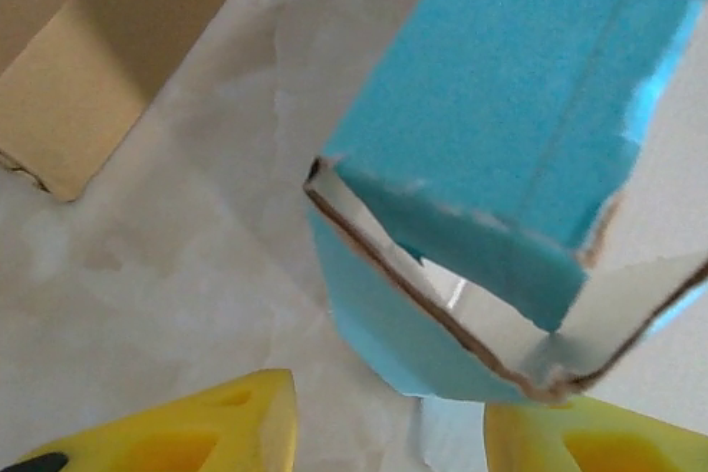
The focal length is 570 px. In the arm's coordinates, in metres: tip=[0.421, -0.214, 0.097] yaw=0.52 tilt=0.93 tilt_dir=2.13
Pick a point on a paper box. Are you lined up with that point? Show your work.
Paper box: at (478, 158)
Spot straight below the gripper: (404, 436)
Offset right in the picture ≈ 0.010 m
Offset up in the picture ≈ 0.012 m
Picture right, in the arm's axes = (cos(yaw), sin(yaw)) = (cos(0.52), sin(0.52)) = (0.868, 0.497)
Picture up, in the arm's axes = (-sin(yaw), cos(yaw)) = (-0.497, 0.868)
Move = offset right · picture right + offset up · picture up = 0.010 · (0.868, 0.497) + 0.012 · (-0.497, 0.868) = (0.003, 0.015) m
New position = tip + move = (0.421, -0.214) + (0.003, 0.015) = (0.424, -0.199) m
Length of the move = √(0.003² + 0.015²) = 0.015 m
Lined up (within 0.02 m)? 0.015 < 0.02, so yes
